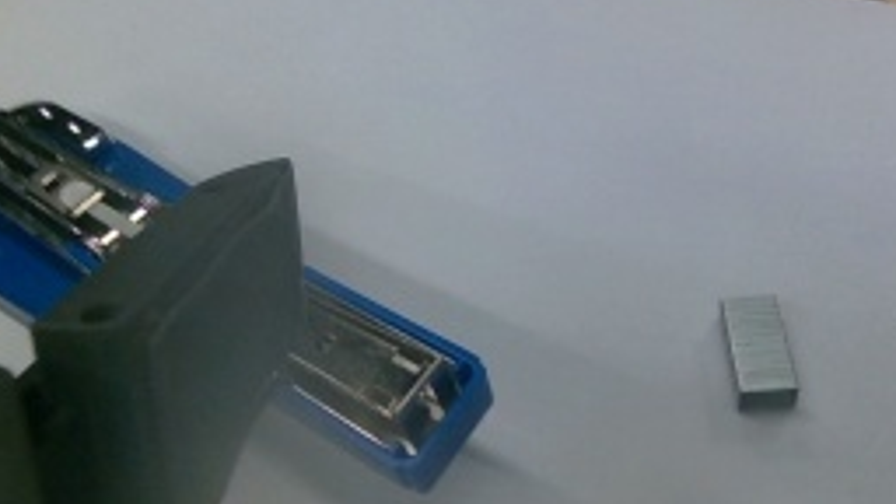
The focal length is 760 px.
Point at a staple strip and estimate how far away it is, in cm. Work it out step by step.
Pixel: (757, 348)
Edges: (749, 298), (771, 408)
Apparent size = √((771 − 749)² + (408 − 298)²) = 112 px
Actual size ≈ 2.5 cm
Depth = focal length × actual size ÷ apparent size = 760 × 2.5 ÷ 112 = 17.0 cm
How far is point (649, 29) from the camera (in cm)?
26.7
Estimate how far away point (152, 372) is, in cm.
6.2
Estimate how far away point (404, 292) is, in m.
0.199
